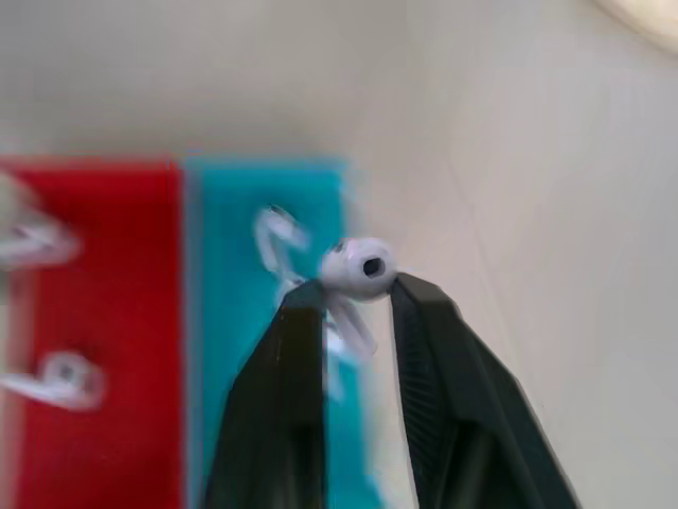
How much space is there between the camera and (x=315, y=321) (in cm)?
7.2

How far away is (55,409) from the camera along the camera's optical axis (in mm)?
188

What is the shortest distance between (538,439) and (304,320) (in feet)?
0.132

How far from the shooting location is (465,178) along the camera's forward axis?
0.839 feet

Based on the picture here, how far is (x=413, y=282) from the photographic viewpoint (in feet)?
0.287

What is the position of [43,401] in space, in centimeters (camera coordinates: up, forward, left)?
(-6.7, 18.8, 13.1)

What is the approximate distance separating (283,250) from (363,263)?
11.8cm

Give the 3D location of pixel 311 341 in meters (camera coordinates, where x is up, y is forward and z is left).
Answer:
(-0.014, 0.068, 0.003)

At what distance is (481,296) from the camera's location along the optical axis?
0.240 meters

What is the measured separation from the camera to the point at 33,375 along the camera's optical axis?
0.621 ft

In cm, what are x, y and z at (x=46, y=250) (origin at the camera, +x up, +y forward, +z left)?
(0.1, 19.7, 13.6)

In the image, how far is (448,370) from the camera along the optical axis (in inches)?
2.52

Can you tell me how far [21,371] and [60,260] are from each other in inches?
2.09

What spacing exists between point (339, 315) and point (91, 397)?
15.1cm

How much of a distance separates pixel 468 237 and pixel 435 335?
7.50 inches

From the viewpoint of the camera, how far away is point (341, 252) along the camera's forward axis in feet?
0.321

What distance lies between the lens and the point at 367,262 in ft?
0.314
